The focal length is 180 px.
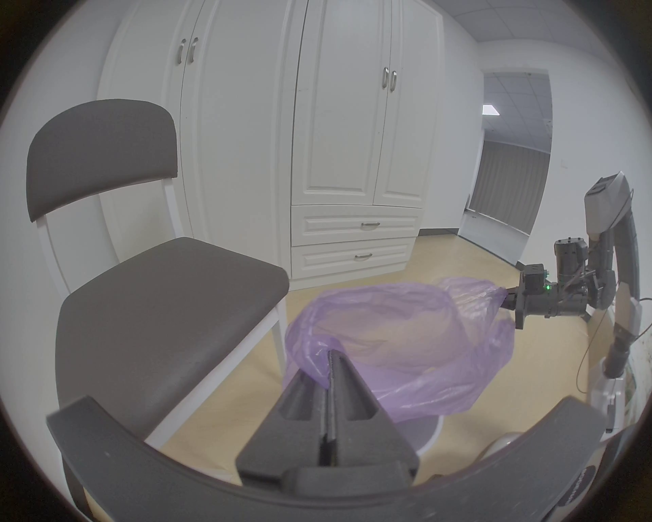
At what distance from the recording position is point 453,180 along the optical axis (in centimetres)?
167.7

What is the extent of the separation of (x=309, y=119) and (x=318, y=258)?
59.9 cm

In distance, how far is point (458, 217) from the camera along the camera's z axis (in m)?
2.048

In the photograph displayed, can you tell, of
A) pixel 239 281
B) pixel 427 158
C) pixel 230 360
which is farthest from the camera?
pixel 427 158

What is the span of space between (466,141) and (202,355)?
2.686 m

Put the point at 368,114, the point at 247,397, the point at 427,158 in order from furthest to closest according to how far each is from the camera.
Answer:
the point at 427,158 → the point at 368,114 → the point at 247,397

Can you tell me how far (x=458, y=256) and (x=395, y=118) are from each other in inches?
58.46

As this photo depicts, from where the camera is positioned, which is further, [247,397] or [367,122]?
[367,122]

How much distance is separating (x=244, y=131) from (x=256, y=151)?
8.1 cm

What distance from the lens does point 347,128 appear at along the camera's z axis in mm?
600

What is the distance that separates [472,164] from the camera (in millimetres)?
1675

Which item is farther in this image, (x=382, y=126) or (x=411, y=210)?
(x=411, y=210)

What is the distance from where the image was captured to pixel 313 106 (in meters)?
0.514

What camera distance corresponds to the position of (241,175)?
0.557 metres

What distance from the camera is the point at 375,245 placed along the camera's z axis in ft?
3.129

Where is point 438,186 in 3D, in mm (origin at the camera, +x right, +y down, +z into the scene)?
(1235, -826, 1633)

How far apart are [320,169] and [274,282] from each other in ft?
1.839

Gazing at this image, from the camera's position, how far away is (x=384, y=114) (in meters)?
0.609

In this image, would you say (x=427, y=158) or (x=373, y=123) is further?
(x=427, y=158)

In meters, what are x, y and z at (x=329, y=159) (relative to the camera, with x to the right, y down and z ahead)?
(0.016, -0.408, 0.644)

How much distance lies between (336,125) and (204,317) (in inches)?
29.20

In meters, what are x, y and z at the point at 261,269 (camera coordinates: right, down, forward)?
(-0.108, 0.013, 0.287)

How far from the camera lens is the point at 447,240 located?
1.931 metres
